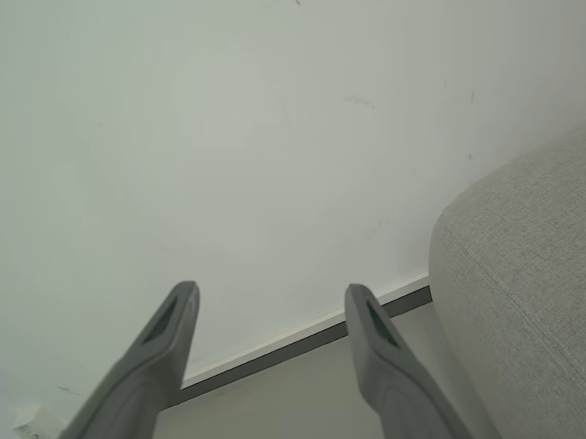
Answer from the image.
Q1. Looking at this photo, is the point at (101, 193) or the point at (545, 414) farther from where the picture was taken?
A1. It would be the point at (101, 193).

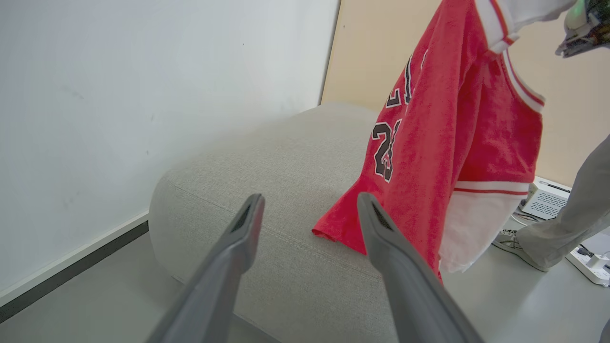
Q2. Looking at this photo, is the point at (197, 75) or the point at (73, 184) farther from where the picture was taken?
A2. It would be the point at (197, 75).

